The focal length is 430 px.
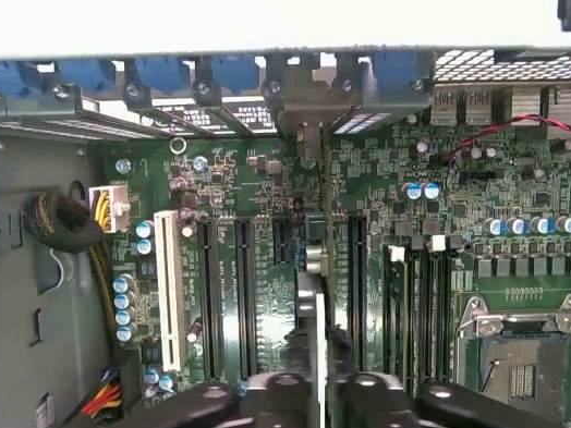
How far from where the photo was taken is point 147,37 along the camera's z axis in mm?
82

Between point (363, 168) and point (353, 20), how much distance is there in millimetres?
155

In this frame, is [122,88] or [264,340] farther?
[264,340]

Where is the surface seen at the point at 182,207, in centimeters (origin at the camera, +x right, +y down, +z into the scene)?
(-5.6, -0.4, 23.6)

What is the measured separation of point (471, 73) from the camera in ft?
0.579

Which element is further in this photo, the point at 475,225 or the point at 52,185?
the point at 475,225

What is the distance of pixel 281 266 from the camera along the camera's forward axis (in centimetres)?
23.8

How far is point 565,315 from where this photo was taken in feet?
0.774

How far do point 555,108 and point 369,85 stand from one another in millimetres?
131

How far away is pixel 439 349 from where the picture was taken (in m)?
0.240

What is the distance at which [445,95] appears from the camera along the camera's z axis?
212 mm

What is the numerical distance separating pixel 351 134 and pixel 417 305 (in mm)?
102

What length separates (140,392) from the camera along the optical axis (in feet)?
0.780

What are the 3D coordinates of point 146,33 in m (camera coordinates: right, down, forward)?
(-0.026, -0.034, 0.082)

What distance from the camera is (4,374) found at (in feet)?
0.537

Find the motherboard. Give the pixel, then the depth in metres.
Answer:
[429,231], 0.230 metres

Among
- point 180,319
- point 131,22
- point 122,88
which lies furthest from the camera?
point 180,319

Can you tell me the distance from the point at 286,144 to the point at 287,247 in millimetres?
56
